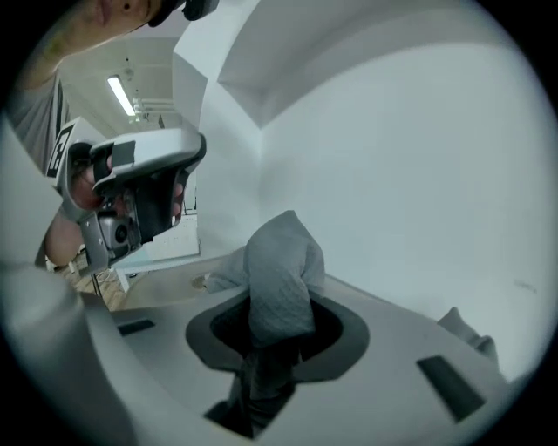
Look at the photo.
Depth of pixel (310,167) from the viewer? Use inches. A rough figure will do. Somewhere near 9 inches.
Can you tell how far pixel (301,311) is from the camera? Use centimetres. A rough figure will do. Its depth is about 8 centimetres.
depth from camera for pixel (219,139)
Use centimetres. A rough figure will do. Close to 32 centimetres.
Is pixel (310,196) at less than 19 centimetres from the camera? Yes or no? no
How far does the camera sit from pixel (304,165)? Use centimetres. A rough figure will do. Roughly 25 centimetres.
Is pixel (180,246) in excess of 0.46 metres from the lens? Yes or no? yes
